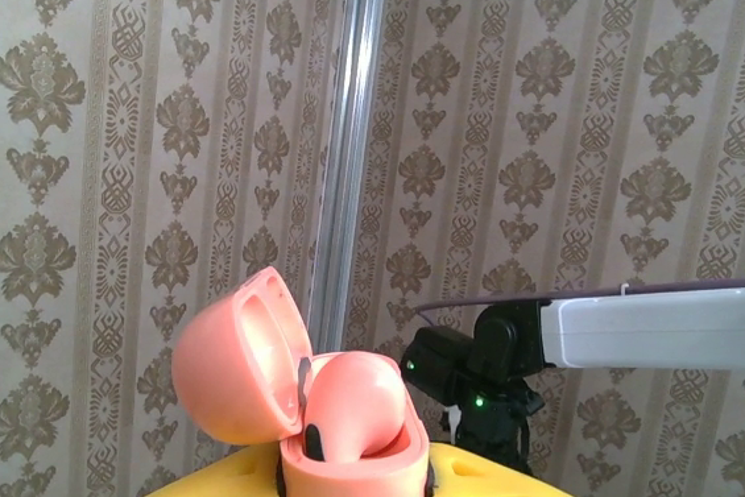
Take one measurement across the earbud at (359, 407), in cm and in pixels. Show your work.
True size ≈ 1.5 cm
Edge pixels: (305, 407), (405, 407)
Apparent size = 405 - 305 = 100 px
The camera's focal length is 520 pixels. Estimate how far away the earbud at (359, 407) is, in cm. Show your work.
Depth = focal length × true size / apparent size = 520 × 1.5 / 100 = 7.8 cm
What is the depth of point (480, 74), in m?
0.660
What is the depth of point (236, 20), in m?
0.547
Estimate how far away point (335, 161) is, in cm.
74.1
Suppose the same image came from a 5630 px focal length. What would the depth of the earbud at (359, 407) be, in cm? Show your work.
Depth = focal length × true size / apparent size = 5630 × 1.5 / 100 = 84.5 cm
